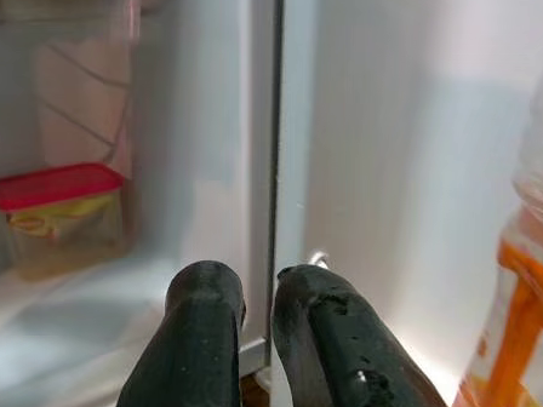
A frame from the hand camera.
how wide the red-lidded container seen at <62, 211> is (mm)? 91 millimeters.
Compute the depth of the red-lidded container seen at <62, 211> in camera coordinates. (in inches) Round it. 15 inches.
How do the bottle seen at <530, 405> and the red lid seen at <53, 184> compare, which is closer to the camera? The bottle.
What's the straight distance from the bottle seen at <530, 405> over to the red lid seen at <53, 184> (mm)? 350 millimeters.
